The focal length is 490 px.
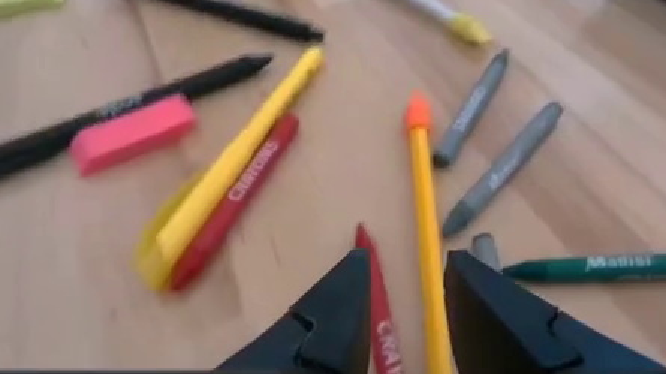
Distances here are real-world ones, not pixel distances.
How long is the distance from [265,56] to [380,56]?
0.058 meters

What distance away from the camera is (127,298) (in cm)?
16.3

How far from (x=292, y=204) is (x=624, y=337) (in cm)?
12.1

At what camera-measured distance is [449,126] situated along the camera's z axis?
0.211 meters

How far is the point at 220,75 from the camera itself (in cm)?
23.0

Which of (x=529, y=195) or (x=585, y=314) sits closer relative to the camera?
(x=585, y=314)

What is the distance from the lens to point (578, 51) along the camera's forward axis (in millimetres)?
245

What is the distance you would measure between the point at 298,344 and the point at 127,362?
106mm

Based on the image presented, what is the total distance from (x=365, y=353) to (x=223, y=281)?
0.089 metres

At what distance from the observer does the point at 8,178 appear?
0.202 meters

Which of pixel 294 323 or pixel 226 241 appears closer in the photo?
pixel 294 323

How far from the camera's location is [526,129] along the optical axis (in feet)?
0.654

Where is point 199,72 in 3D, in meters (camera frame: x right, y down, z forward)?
(-0.061, -0.053, 0.231)

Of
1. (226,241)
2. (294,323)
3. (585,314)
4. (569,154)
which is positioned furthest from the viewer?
(569,154)

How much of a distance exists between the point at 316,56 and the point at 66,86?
0.394ft

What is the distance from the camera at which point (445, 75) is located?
234mm

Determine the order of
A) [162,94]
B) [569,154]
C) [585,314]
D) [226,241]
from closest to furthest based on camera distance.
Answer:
[585,314] < [226,241] < [569,154] < [162,94]

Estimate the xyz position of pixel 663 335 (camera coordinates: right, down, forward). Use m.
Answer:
(0.104, 0.047, 0.144)

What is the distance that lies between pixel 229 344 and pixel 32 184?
0.361ft

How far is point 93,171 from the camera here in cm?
20.1

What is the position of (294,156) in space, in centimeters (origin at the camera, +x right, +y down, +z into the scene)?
(-1.6, -1.3, 20.3)

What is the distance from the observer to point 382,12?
0.275 metres

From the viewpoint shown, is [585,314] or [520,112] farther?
[520,112]
